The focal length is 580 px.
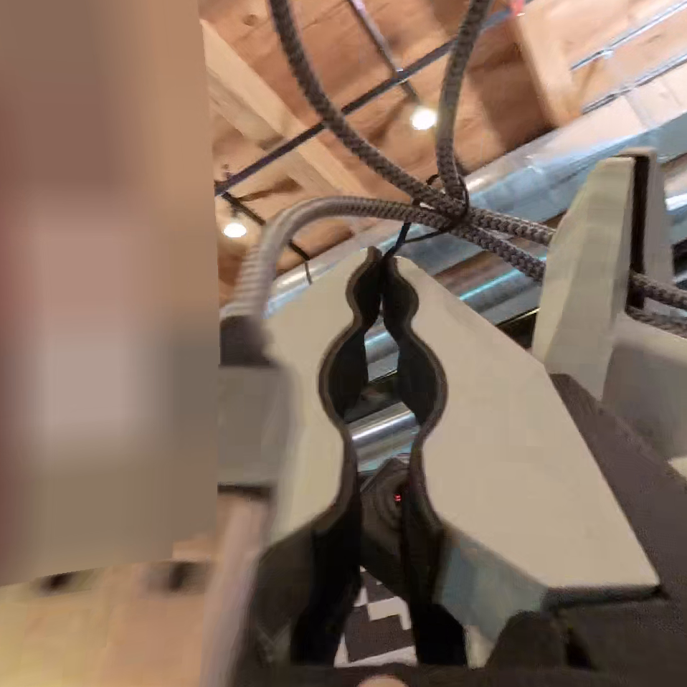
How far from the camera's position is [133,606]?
6.4 cm

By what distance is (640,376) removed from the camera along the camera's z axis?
10.5 centimetres

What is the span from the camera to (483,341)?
0.100 metres

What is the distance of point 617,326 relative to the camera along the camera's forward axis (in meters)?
0.106

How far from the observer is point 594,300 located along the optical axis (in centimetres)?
10.5

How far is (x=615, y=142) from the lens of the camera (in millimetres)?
2684

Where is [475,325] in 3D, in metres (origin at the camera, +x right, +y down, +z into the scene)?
(0.024, -0.004, 0.104)

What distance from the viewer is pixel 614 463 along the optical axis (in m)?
0.077

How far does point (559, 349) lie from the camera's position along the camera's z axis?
0.109 m

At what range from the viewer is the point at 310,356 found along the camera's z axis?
9.9 centimetres
